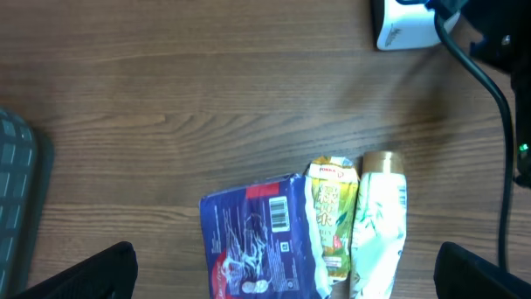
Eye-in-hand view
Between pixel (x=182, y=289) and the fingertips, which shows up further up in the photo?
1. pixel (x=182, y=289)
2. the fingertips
2.
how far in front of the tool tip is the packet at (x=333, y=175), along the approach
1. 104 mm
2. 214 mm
2.
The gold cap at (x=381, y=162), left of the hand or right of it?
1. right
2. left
1.
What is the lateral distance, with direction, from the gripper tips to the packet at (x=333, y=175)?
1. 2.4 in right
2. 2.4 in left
1.
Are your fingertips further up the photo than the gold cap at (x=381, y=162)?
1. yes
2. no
2.
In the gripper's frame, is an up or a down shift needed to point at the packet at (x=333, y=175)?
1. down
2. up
1.
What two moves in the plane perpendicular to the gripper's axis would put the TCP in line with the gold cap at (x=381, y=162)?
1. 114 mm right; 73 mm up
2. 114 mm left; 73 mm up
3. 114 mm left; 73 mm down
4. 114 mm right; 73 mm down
4.
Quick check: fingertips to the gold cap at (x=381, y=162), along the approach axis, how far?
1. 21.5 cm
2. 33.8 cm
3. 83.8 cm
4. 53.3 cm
1.
